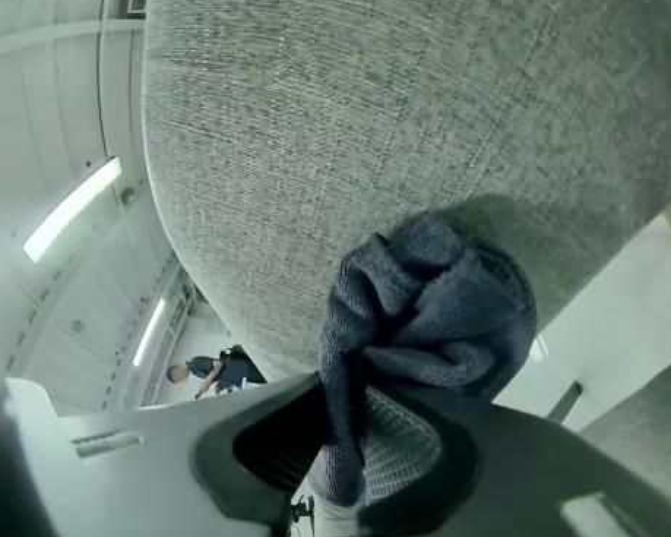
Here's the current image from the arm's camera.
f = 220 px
1. how far away is the spot at 380,319 from the camera in this shot
~0.3 ft
2. Which is farther away in this picture, the spot at 370,306 or the spot at 146,258?
the spot at 146,258
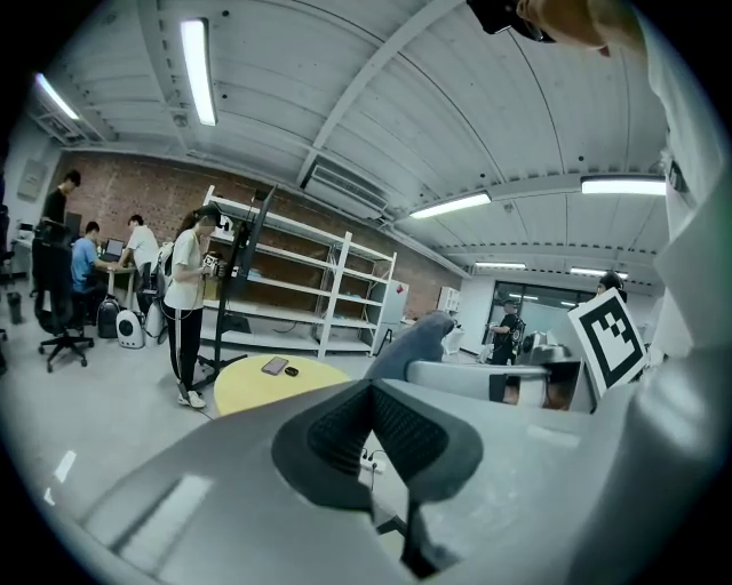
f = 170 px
3. how far away is the spot at 434,149 from the camera in this shot
~4.8 ft
4. Which is farther away in this picture, the spot at 344,213 or the spot at 367,177?
the spot at 344,213
